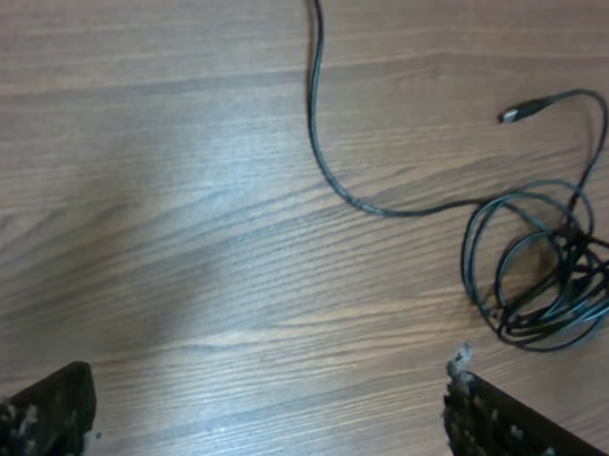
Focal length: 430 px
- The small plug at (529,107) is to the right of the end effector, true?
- Yes.
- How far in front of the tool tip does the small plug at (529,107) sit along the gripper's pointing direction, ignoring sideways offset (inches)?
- 14.3 in ahead.
